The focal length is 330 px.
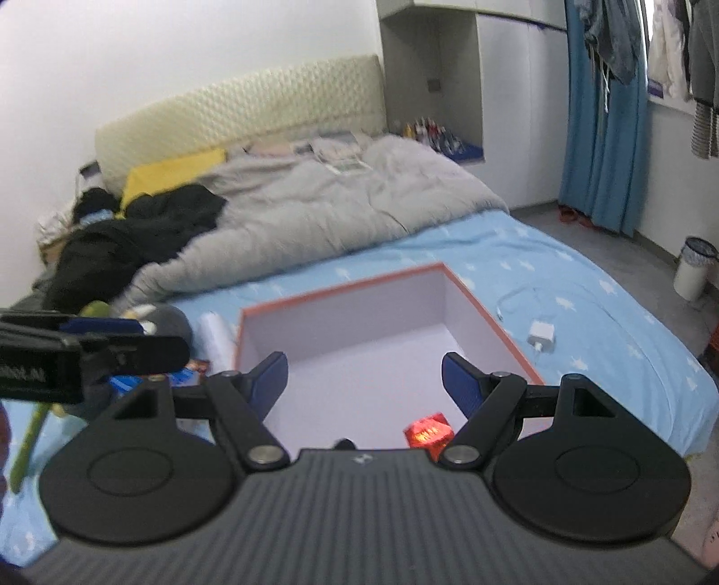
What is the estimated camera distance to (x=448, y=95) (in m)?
1.793

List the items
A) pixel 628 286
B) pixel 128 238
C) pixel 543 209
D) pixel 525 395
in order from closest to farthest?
pixel 525 395
pixel 128 238
pixel 628 286
pixel 543 209

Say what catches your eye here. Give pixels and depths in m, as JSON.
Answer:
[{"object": "charger", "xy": [542, 335], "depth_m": 0.453}]

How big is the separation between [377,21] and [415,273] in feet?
6.026

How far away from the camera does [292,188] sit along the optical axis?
3.107 feet

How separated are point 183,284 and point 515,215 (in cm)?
192.8

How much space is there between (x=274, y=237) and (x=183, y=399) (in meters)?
0.641

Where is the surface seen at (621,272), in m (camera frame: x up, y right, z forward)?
(0.034, 1.409, 1.437)

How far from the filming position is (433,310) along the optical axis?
51.2cm

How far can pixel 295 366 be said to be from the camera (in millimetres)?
494

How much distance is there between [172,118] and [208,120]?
22.4 centimetres

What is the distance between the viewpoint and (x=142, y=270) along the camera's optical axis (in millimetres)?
640

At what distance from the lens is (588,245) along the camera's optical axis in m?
1.686

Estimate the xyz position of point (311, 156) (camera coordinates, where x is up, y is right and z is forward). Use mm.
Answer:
(457, -201, 1179)

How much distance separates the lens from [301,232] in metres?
0.701

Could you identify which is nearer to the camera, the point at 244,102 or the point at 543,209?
the point at 244,102

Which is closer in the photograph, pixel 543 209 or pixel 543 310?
pixel 543 310

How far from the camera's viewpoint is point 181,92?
4.956ft
